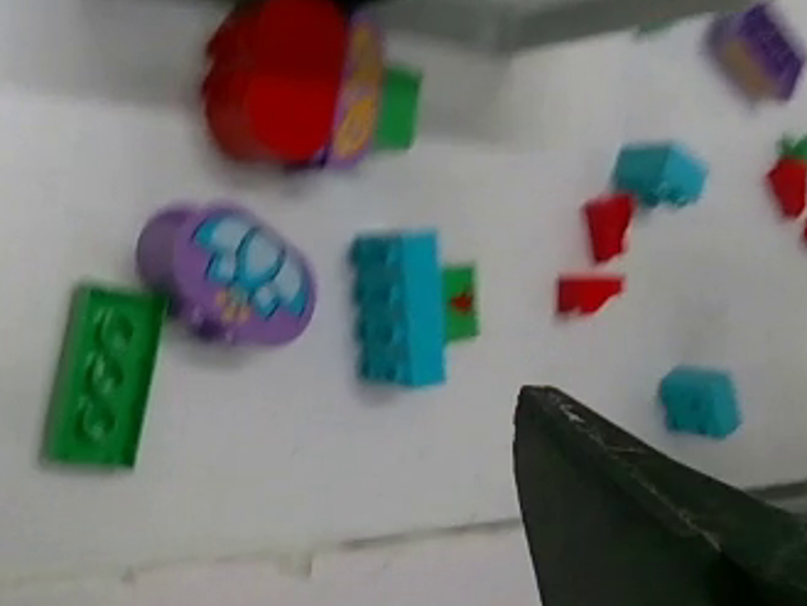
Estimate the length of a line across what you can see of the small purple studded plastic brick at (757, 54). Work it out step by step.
True size: about 4.2 cm
Edges: (732, 80), (788, 24)
Size in pixels = sqrt((788 - 732)^2 + (80 - 24)^2) = 79 px
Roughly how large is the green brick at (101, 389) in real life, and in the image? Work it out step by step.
True size: about 6.3 cm
Edges: (86, 463), (122, 290)
Size in pixels = sqrt((122 - 86)^2 + (463 - 290)^2) = 177 px
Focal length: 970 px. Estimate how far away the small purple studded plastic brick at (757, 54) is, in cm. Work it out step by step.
Distance from the camera = focal length * true size / size in pixels = 970 * 4.2 / 79 = 51.6 cm
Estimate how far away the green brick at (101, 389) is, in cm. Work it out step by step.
Distance from the camera = focal length * true size / size in pixels = 970 * 6.3 / 177 = 34.5 cm
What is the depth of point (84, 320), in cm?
33.9
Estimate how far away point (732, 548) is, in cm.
8.3
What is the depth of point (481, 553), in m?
0.455
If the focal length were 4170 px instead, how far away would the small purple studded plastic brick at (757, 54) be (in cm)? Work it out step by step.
Distance from the camera = focal length * true size / size in pixels = 4170 * 4.2 / 79 = 221.7 cm
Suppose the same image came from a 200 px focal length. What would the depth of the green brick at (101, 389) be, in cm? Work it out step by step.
Distance from the camera = focal length * true size / size in pixels = 200 * 6.3 / 177 = 7.1 cm
